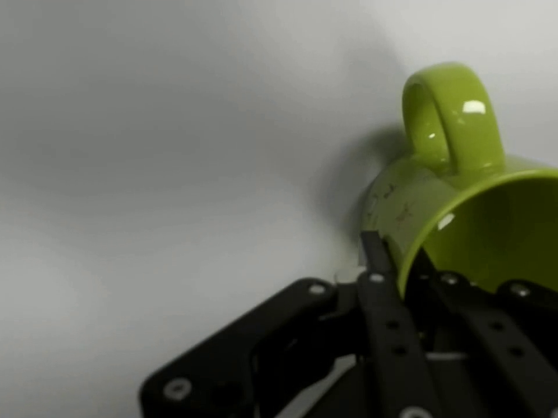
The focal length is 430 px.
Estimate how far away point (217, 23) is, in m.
0.195
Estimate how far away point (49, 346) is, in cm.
25.0
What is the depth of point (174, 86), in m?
0.203
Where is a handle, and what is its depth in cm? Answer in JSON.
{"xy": [447, 106], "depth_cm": 14.5}
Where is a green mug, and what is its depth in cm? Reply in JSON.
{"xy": [509, 218], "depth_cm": 20.2}
